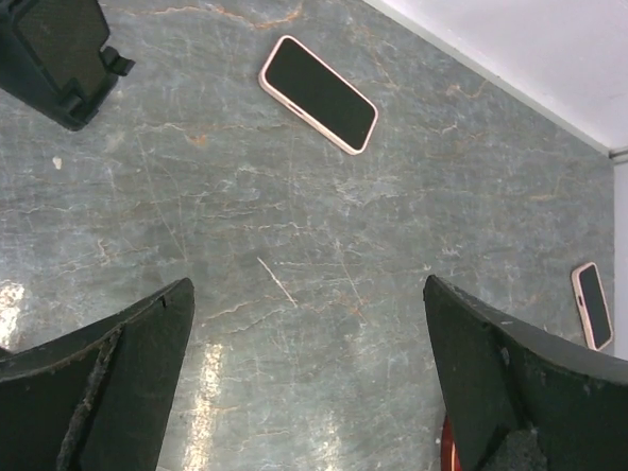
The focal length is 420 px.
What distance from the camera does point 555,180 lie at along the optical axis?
74.6 centimetres

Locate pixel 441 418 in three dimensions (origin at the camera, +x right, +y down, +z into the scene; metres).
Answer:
(0.167, 0.240, 0.543)

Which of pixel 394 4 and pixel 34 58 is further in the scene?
pixel 394 4

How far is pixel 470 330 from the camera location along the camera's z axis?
0.11m

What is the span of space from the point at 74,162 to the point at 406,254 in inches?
15.21

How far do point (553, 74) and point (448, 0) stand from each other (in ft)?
0.82

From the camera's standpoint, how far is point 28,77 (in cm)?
32.0

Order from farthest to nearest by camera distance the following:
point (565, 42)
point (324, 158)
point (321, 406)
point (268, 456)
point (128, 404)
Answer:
point (565, 42) > point (324, 158) > point (321, 406) > point (268, 456) > point (128, 404)

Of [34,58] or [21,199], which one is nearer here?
[34,58]

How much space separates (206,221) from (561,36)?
583 mm

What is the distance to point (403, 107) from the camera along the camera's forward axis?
22.36 inches

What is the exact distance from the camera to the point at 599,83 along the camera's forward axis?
69.6 cm

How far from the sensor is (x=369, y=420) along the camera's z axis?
48.7cm

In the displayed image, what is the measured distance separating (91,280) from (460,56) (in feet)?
1.96

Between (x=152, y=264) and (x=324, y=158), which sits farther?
(x=324, y=158)

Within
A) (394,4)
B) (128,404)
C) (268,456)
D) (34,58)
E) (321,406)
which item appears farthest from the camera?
(394,4)

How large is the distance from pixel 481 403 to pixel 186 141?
14.85 inches

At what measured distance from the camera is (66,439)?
0.07m

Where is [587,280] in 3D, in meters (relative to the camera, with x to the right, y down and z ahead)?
(0.497, 0.082, 0.753)

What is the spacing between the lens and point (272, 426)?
0.43m

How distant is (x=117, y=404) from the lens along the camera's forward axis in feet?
0.30

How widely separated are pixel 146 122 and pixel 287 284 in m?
0.21

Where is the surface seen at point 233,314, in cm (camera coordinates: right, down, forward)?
(-8.1, 7.9, 41.7)
